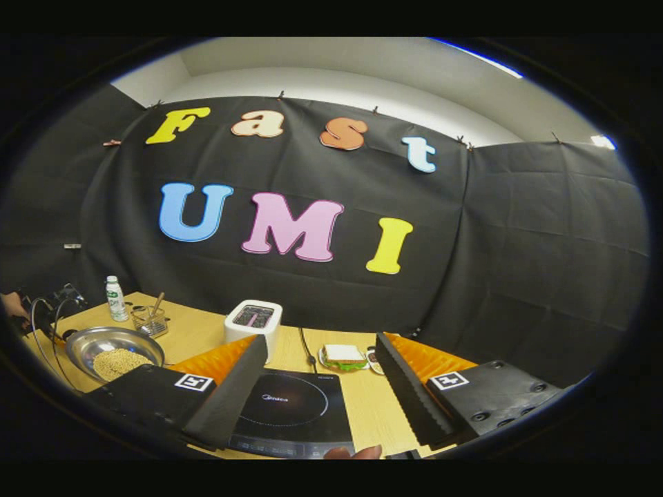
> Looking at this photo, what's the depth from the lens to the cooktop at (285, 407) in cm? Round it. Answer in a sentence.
The cooktop at (285, 407) sits about 27 cm away.
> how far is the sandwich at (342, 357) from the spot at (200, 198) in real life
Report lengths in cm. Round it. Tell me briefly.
approx 85 cm
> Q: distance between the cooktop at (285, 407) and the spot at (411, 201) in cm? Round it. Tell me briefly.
Straight line: 93 cm.
